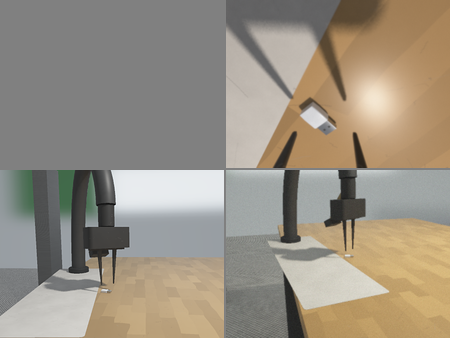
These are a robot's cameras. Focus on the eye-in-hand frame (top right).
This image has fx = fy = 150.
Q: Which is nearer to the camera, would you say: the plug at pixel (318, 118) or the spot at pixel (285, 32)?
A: The spot at pixel (285, 32)
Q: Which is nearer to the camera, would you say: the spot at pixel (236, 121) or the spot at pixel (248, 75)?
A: The spot at pixel (248, 75)
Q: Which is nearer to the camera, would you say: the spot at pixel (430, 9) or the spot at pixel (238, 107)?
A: The spot at pixel (430, 9)
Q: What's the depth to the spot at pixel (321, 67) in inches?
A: 4.2 inches
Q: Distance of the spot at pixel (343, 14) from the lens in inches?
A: 3.6 inches
